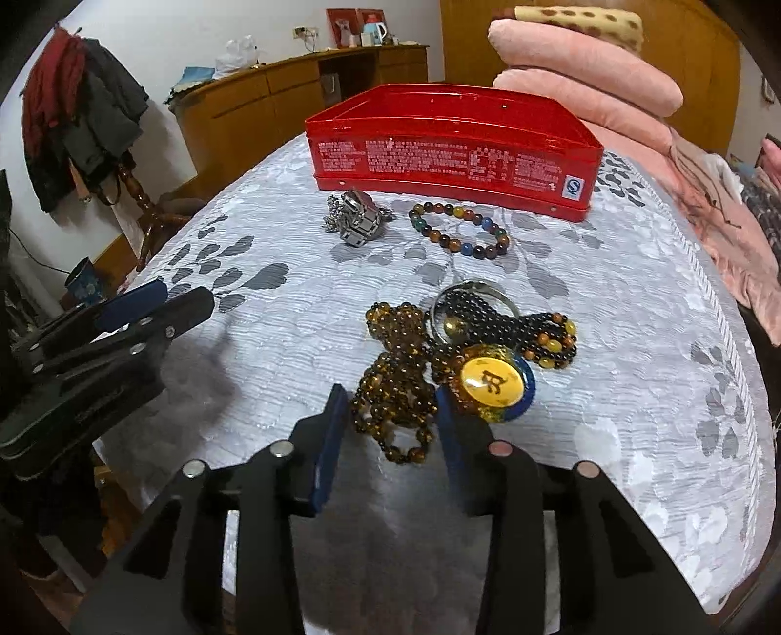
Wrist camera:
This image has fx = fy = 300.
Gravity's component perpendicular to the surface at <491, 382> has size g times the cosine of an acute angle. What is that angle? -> roughly 5°
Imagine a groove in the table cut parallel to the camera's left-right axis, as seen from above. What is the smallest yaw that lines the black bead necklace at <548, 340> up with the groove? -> roughly 27°
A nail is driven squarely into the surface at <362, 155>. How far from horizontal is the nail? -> roughly 0°
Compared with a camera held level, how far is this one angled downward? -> roughly 51°
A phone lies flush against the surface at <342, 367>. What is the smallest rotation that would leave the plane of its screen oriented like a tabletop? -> roughly 0°
